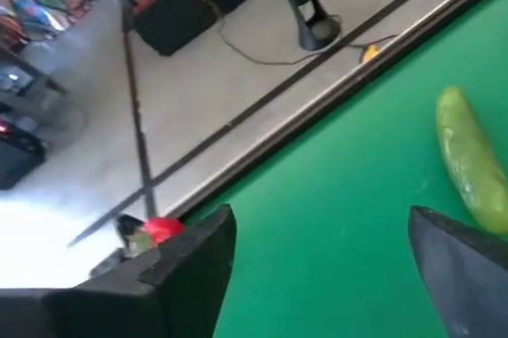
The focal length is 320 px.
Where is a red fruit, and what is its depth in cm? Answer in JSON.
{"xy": [162, 227], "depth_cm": 40.0}
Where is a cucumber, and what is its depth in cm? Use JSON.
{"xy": [474, 168], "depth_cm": 29.1}
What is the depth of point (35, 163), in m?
2.927
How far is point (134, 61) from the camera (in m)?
3.031
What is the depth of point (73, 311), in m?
0.038
